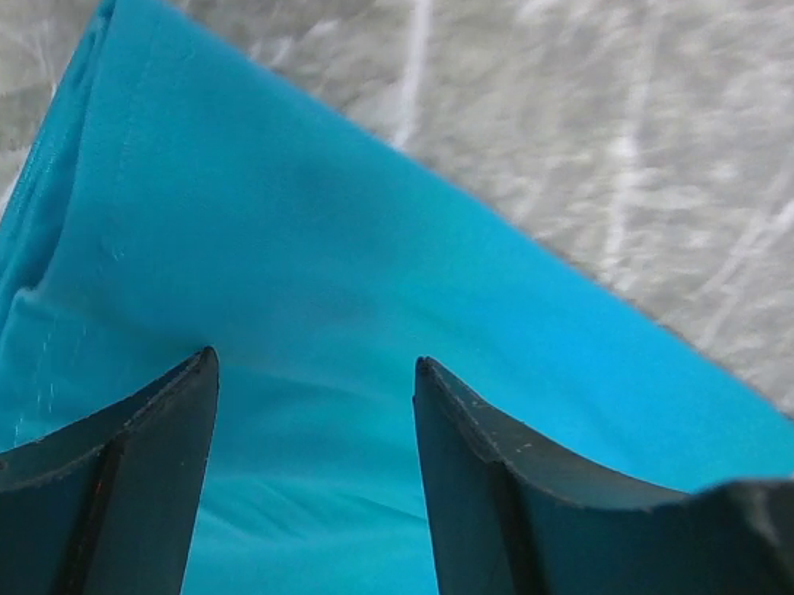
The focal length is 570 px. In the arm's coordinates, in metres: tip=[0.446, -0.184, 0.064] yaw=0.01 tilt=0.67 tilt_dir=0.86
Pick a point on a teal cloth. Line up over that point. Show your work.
Teal cloth: at (195, 207)
Going straight down, the gripper lands at: (259, 310)
Gap right in the picture ≈ -0.018 m
Gap up in the picture ≈ 0.035 m
Picture right, in the arm's axes = (cos(yaw), sin(yaw)) = (cos(0.01), sin(0.01)) = (1.000, 0.010)
Picture up, in the arm's axes = (-sin(yaw), cos(yaw)) = (-0.010, 1.000)
Move = gap right × picture right + gap up × picture up = -0.018 × (1.000, 0.010) + 0.035 × (-0.010, 1.000) = (-0.018, 0.035) m
New position = tip + move = (0.446, -0.184) + (-0.018, 0.035) = (0.428, -0.149) m
Length of the move = √((-0.018)² + 0.035²) = 0.039 m
Already lined up (within 0.02 m)? 0.039 ≥ 0.02, so no
